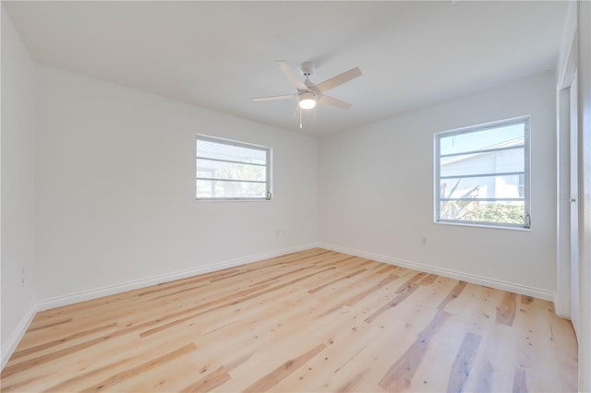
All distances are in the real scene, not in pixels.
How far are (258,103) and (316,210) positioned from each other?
109 inches

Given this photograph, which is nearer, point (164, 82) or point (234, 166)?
point (164, 82)

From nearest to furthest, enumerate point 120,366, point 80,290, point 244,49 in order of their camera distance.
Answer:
point 120,366 < point 244,49 < point 80,290

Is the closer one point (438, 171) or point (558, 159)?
point (558, 159)

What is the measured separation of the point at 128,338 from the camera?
1.87 metres

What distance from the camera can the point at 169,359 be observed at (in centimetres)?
163

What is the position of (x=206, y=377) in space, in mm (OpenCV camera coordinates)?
(-576, 1172, 1469)

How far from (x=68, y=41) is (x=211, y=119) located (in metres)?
1.72

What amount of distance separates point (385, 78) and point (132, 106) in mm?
3103

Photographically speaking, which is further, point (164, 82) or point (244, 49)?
point (164, 82)

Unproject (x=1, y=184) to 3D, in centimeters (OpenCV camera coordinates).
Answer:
(-210, -9, 162)

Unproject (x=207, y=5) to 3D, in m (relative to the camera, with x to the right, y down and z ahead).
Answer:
(-0.63, -1.37, 1.63)

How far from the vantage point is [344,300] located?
256cm

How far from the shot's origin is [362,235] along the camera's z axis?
4.39 metres

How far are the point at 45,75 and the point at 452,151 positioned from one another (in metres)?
5.06

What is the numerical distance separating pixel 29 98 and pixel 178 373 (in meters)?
2.84

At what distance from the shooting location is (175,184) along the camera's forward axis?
321cm

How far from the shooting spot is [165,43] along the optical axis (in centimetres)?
203

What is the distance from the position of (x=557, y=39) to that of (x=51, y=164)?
4960mm

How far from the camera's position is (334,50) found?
211cm

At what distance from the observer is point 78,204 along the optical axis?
253cm

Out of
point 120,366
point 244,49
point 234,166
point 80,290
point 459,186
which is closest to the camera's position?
point 120,366

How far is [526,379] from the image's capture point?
146cm
